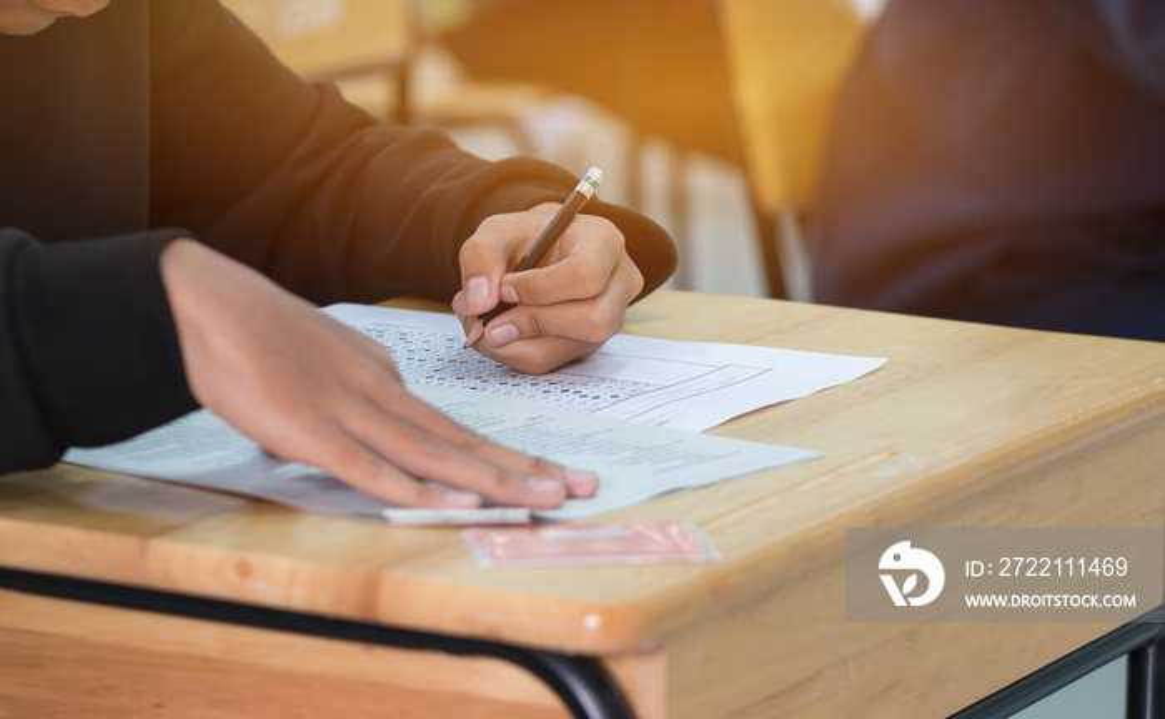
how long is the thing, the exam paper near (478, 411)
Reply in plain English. Around 0.310 m, longest side.
